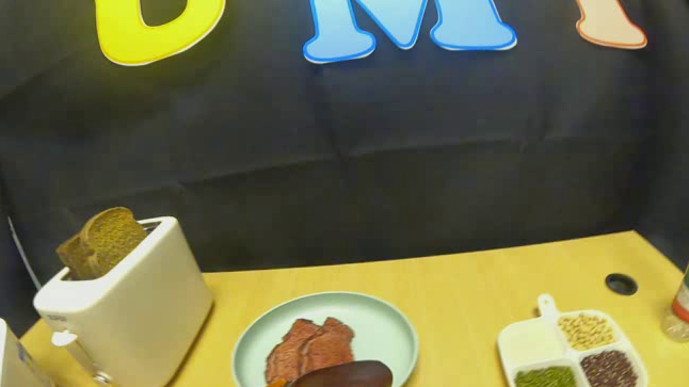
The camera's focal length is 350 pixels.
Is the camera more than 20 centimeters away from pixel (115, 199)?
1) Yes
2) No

1) Yes

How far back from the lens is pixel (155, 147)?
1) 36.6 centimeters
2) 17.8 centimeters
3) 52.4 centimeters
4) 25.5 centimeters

3) 52.4 centimeters

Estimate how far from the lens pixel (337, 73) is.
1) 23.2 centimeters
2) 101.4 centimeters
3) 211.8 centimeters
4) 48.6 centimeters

4) 48.6 centimeters

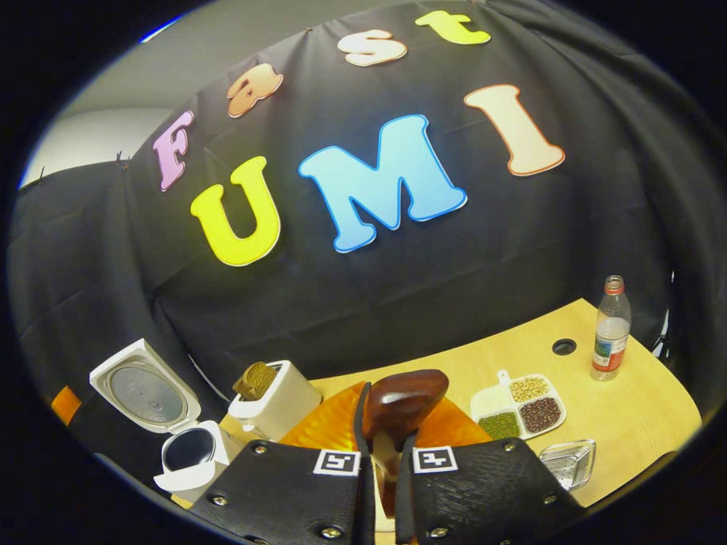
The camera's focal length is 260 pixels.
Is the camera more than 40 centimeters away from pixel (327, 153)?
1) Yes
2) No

1) Yes

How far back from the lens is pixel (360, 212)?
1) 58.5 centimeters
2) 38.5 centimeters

1) 58.5 centimeters

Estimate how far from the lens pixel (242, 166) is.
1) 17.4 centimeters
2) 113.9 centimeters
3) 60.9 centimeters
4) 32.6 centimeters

3) 60.9 centimeters

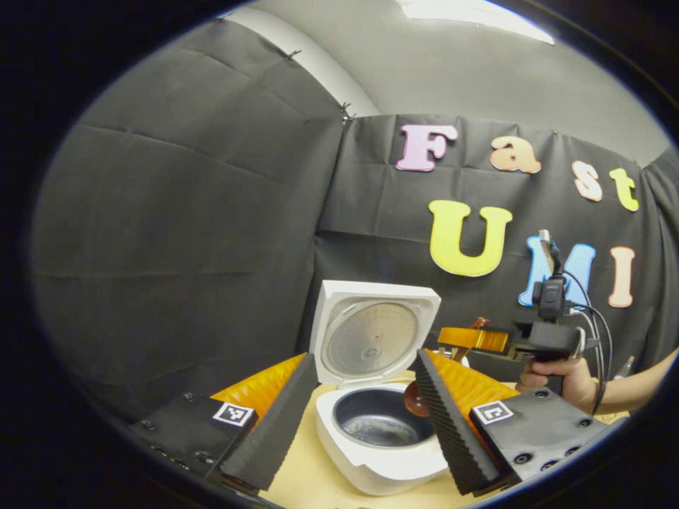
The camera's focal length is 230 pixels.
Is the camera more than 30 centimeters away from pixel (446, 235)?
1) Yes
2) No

1) Yes

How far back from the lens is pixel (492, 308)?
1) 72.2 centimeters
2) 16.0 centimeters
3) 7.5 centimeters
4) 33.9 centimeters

1) 72.2 centimeters

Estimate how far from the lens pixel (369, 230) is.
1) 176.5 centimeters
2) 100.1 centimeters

2) 100.1 centimeters

